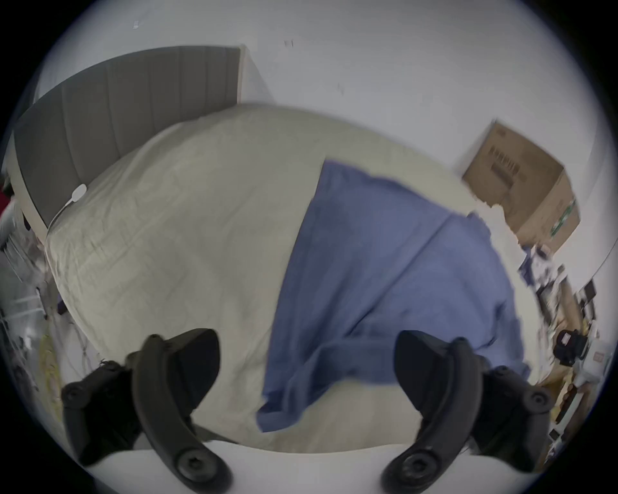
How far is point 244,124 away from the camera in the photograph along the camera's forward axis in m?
0.518

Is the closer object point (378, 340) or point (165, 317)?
point (165, 317)

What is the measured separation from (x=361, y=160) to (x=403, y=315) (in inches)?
17.00

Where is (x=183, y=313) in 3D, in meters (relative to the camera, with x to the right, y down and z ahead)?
(-0.133, 0.069, 0.157)

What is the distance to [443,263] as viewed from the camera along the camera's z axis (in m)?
0.293

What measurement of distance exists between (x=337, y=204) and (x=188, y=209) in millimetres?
251

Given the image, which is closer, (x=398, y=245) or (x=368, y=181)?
(x=398, y=245)

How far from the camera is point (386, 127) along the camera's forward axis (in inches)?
33.03

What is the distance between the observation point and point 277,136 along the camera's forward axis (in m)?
0.472

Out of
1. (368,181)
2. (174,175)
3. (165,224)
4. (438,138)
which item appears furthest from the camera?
(438,138)

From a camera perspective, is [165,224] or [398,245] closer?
[165,224]

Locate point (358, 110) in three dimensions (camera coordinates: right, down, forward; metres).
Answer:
(0.271, -0.762, 0.805)

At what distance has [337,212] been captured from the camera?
0.306 metres

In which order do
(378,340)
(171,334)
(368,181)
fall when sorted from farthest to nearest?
1. (368,181)
2. (378,340)
3. (171,334)

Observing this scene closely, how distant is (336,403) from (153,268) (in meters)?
0.261

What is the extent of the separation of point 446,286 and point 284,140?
1.726 ft

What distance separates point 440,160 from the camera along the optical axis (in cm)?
87.1

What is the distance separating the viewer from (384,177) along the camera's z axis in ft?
1.409

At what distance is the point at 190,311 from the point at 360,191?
1.183 ft

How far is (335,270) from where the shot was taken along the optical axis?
0.771 ft

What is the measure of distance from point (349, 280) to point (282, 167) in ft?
0.897

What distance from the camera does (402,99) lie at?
0.686 meters

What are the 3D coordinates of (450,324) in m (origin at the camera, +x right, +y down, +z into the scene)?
(0.222, 0.120, 0.215)
